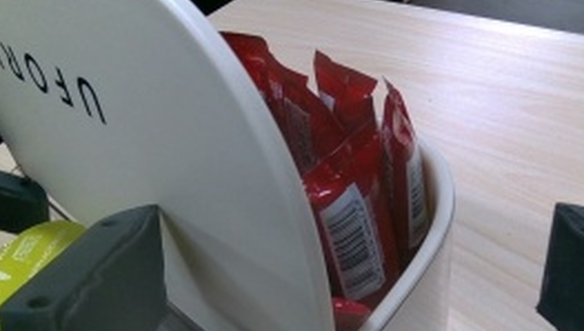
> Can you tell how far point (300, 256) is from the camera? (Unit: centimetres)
Point (300, 256) sits about 6.7 cm away.
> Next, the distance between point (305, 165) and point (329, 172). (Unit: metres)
I get 0.038 m.
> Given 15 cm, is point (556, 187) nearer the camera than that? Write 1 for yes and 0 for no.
0
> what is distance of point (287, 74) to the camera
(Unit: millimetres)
143 mm.
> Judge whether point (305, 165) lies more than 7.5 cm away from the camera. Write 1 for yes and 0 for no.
1
